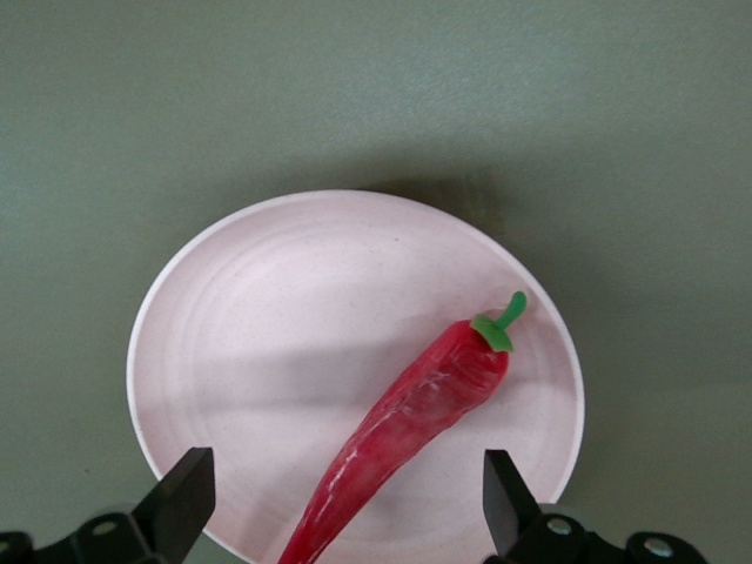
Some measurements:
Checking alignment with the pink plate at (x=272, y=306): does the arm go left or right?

left

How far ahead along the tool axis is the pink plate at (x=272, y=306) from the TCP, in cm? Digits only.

4.5

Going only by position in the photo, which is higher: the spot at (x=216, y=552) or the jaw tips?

the jaw tips

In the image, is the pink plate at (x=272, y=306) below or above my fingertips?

above

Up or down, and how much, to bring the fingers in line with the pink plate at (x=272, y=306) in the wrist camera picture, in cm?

up by 5.0

